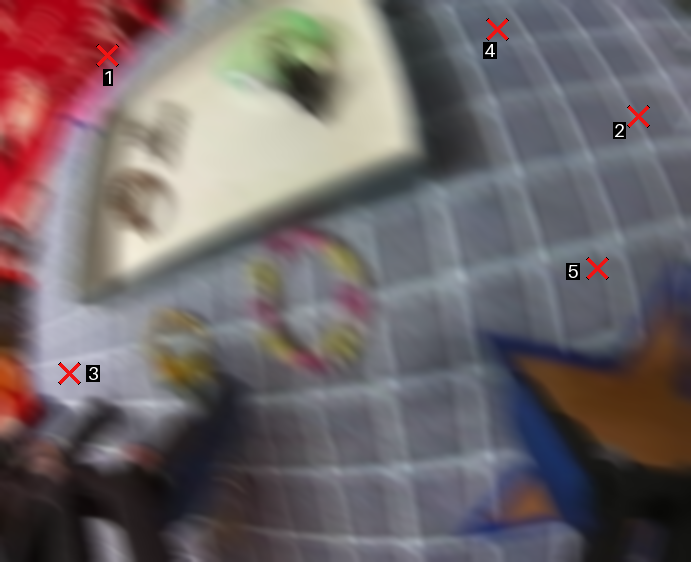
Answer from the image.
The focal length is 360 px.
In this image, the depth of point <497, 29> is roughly 16.7 centimeters.
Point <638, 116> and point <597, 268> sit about 9.2 centimeters from each other.
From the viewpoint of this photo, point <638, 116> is 13.0 centimeters away.
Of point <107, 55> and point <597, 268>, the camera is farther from point <107, 55>.
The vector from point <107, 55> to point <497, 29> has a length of 93.2 centimeters.
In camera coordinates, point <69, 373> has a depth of 29.7 centimeters.
